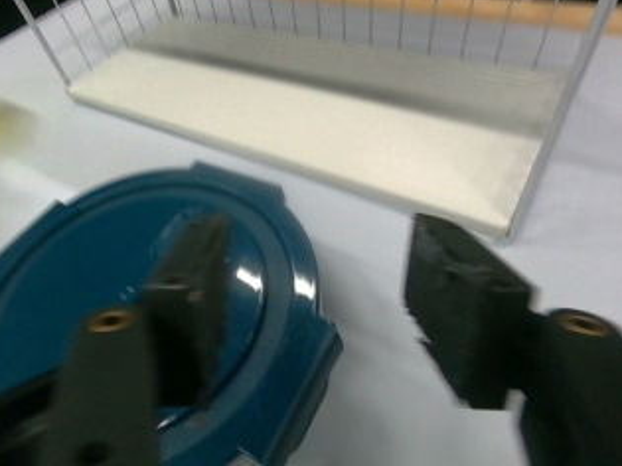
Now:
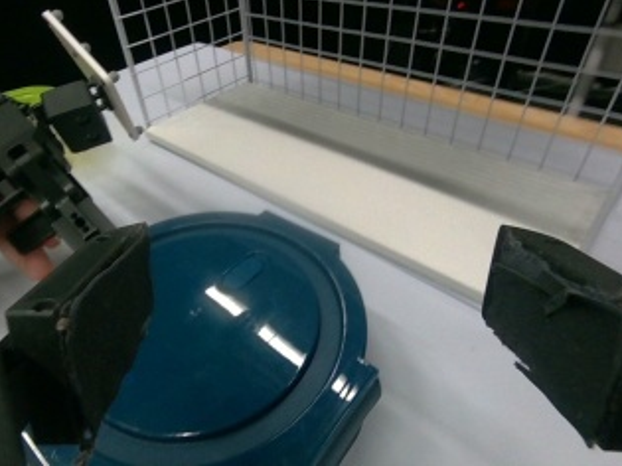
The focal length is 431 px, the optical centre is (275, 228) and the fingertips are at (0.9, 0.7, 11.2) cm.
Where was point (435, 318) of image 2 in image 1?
[399, 245]
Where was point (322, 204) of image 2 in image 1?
[267, 141]
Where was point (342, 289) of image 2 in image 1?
[288, 238]
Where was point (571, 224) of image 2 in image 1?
[532, 118]
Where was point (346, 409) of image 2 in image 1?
[309, 368]
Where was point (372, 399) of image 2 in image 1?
[334, 354]
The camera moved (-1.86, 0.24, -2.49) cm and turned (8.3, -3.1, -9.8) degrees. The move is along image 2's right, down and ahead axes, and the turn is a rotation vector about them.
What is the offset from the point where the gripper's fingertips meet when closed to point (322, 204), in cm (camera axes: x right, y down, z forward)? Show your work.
Match in image 1: (267, 141)
Lens distortion: small
Corrected for the turn = (267, 141) rotated by (-8.3, 3.1, 9.8) degrees = (300, 206)
Parallax in x = 300 - 322 = -22 px
Pixels from centre = 300 - 275 = 25 px
Depth = (focal length · move right - pixels from centre · move ahead) / parallax = (431 · (-1.86) - 25 · (-2.49)) / (-22) = (-801.66 - (-62.25)) / (-22) = -739.41 / (-22) = 33.6 cm
Right of the camera = (x - centre x) · depth / focal length = (322 - 275) · 33.6 / 431 = 3.7 cm
Down from the camera = (y - centre y) · depth / focal length = (204 - 228) · 33.6 / 431 = -1.9 cm
From the fingertips = (right, down, depth) - fingertips = (3.7, -1.9, 33.6) - (0.9, 0.7, 11.2) = (2.8, -2.6, 22.4) cm
Would closing now pinch that exact spot? no
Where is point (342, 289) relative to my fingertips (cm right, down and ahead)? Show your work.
Match in image 1: (288, 238)
Lens distortion: small
Corrected for the turn = (288, 238) rotated by (-8.3, 3.1, 9.8) degrees = (304, 305)
Parallax in x = 304 - 342 = -38 px
Pixels from centre = 304 - 275 = 29 px
Depth = (focal length · move right - pixels from centre · move ahead) / parallax = (431 · (-1.86) - 29 · (-2.49)) / (-38) = (-801.66 - (-72.21)) / (-38) = -729.45 / (-38) = 19.2 cm
Right of the camera = (x - centre x) · depth / focal length = (342 - 275) · 19.2 / 431 = 3.0 cm
Down from the camera = (y - centre y) · depth / focal length = (289 - 228) · 19.2 / 431 = 2.7 cm
From the fingertips = (right, down, depth) - fingertips = (3.0, 2.7, 19.2) - (0.9, 0.7, 11.2) = (2.1, 2.0, 8.0) cm
Would closing now pinch that exact spot? no
